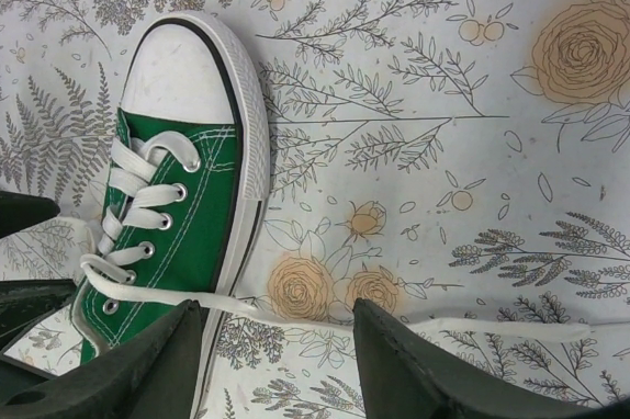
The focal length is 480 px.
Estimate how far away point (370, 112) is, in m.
0.24
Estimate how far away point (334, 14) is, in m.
0.24
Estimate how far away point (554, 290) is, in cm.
20.9
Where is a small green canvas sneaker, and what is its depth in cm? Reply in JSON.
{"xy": [188, 168], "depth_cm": 24.3}
